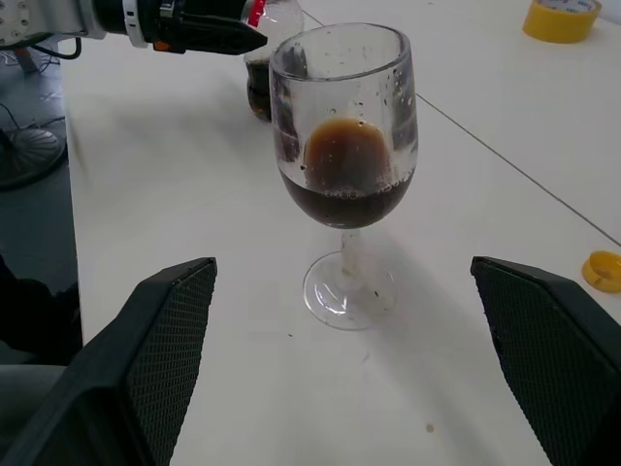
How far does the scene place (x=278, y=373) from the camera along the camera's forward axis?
0.791 feet

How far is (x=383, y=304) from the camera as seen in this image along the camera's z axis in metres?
0.270

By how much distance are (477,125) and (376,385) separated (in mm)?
304

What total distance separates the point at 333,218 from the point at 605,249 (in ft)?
0.815

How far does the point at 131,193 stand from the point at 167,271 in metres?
0.305

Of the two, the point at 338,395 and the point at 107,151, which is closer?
the point at 338,395

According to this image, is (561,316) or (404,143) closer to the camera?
(561,316)

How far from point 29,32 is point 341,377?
0.357 meters

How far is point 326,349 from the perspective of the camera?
25.0 cm

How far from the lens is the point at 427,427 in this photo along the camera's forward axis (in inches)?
8.52

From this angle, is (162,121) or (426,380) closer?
(426,380)

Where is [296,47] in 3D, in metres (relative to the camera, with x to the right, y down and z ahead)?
(-0.005, -0.084, 0.171)

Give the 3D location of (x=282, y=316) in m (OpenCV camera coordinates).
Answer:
(-0.017, 0.057, 0.267)

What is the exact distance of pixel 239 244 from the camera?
0.311 m

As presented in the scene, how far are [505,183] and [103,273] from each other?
35.3 cm

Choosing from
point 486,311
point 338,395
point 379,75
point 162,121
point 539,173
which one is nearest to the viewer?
point 486,311

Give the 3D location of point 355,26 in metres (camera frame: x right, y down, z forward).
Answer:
(0.022, -0.093, 0.169)

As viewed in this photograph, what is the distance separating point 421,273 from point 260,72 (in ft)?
0.807

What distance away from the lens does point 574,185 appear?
1.116ft

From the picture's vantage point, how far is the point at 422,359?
24.3cm

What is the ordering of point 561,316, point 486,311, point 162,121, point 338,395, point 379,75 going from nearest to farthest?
point 561,316
point 486,311
point 379,75
point 338,395
point 162,121

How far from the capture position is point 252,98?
15.88 inches

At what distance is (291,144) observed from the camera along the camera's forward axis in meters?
0.162
